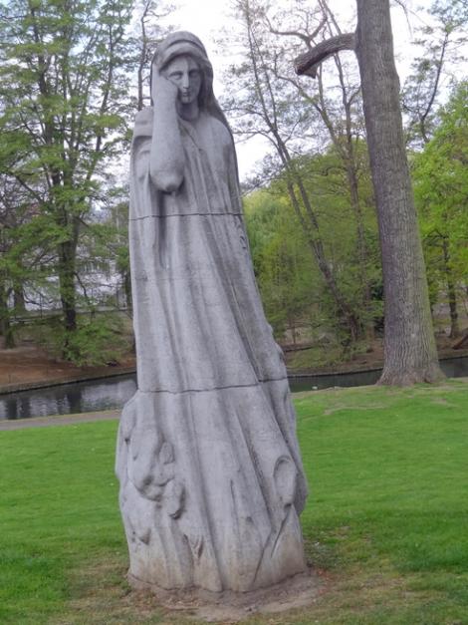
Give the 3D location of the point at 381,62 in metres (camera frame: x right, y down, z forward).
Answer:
(3.09, -5.23, 17.41)

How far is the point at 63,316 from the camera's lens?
38.5 m

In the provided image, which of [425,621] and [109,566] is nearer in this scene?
[425,621]

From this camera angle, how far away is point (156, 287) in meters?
5.95

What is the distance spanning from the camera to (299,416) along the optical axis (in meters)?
15.4

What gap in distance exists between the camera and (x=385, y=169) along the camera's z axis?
17531mm

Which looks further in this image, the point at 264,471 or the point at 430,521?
the point at 430,521

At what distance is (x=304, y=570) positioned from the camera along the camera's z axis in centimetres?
591

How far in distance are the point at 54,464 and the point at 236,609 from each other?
7654 millimetres

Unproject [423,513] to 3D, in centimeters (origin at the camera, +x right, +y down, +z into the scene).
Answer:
(176, 186, 771)

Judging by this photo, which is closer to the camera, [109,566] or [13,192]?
[109,566]

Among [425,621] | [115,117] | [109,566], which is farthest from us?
[115,117]

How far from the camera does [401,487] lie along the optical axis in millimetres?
9445

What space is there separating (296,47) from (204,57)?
26333 mm

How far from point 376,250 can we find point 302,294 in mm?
3563

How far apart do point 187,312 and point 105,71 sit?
3501cm

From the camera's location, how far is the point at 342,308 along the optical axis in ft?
113

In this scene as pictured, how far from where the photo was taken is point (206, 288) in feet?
19.3

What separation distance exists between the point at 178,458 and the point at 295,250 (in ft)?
99.5

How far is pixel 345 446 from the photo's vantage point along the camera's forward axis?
1280 centimetres

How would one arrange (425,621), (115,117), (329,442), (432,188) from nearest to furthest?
1. (425,621)
2. (329,442)
3. (432,188)
4. (115,117)

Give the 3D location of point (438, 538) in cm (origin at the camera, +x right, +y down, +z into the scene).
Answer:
(167, 184, 679)

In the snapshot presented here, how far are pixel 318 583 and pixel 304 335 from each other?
104 feet
